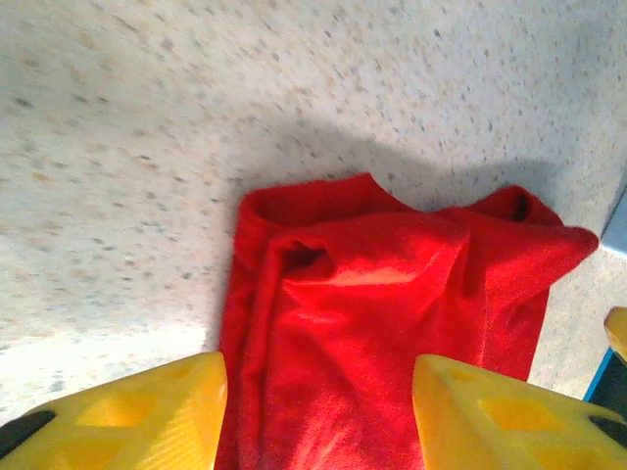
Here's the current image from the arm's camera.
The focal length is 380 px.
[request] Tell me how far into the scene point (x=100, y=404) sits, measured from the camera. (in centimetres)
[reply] It's roughly 6.7 cm from the lens.
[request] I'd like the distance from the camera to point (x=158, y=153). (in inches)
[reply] I'd estimate 5.2 in.
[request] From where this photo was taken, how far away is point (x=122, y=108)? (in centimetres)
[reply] Close to 12.3 cm.
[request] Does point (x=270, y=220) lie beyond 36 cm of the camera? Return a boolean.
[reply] False
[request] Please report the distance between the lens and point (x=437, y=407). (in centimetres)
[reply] Maybe 7.6 cm.
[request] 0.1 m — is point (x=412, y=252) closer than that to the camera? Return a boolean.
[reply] False
